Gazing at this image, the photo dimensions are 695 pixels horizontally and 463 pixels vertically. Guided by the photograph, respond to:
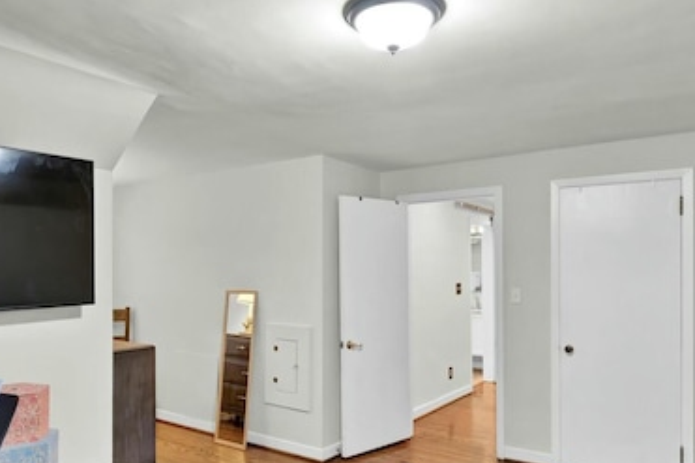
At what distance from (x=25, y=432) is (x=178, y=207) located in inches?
134

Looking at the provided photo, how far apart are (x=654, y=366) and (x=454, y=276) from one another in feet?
8.84

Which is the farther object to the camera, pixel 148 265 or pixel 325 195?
pixel 148 265

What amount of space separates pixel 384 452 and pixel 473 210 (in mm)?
3247

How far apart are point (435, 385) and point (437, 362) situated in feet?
0.78

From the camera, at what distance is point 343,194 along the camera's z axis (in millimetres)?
4550

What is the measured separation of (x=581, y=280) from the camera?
159 inches

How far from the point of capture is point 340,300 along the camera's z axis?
14.1ft

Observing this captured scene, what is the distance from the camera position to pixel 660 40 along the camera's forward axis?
93.1 inches

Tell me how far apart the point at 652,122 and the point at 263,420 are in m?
3.51

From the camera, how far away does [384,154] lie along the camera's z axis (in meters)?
4.33

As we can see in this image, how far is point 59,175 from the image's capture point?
259cm

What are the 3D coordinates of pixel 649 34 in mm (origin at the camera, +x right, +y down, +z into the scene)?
(1161, -755, 2307)

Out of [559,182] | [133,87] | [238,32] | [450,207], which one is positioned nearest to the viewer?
[238,32]

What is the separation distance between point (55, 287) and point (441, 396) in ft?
14.3

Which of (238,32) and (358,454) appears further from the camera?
(358,454)

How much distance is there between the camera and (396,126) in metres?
3.57

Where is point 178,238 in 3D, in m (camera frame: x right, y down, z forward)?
(-1.63, 0.08, 5.20)

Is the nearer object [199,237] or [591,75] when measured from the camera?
[591,75]

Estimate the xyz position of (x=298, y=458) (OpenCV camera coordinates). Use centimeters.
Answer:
(-39, 179, 419)

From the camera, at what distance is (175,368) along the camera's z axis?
16.6ft

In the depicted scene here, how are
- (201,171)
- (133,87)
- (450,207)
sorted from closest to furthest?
(133,87) → (201,171) → (450,207)

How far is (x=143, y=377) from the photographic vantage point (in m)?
3.51
